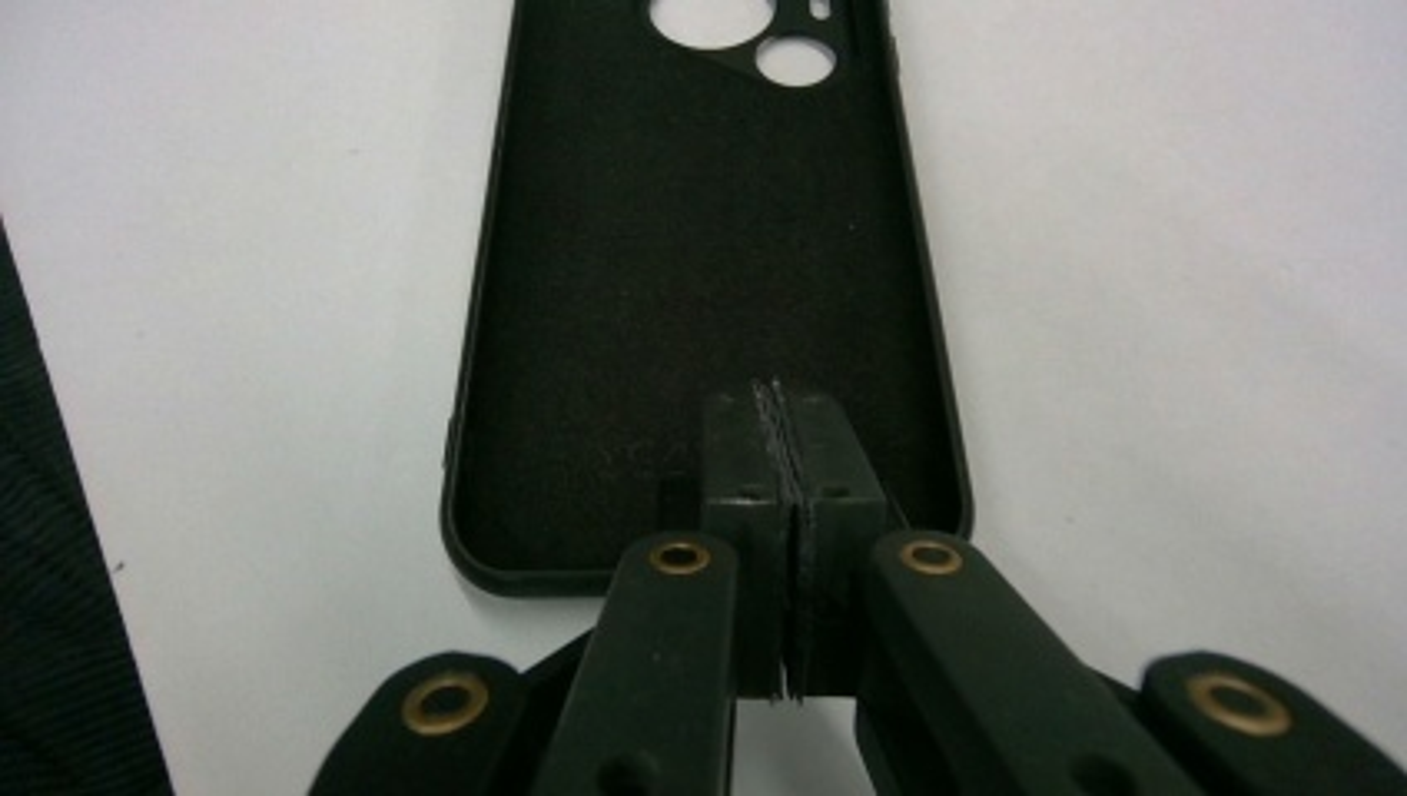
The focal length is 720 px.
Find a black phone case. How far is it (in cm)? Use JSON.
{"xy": [705, 253], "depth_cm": 13.4}
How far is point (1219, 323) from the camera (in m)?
0.128
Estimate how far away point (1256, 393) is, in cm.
12.1
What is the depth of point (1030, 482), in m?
0.115
